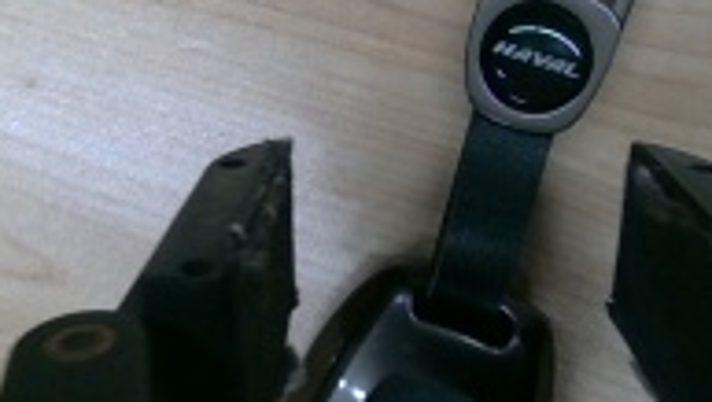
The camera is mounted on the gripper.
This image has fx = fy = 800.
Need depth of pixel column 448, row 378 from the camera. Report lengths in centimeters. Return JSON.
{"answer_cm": 11.6}
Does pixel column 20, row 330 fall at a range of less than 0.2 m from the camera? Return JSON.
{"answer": true}
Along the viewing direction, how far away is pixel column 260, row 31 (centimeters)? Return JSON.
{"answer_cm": 12.7}
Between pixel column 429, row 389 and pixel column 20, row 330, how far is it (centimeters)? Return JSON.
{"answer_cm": 7.8}
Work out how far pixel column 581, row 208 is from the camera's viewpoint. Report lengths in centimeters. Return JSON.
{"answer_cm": 12.6}
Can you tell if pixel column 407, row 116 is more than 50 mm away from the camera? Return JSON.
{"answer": true}
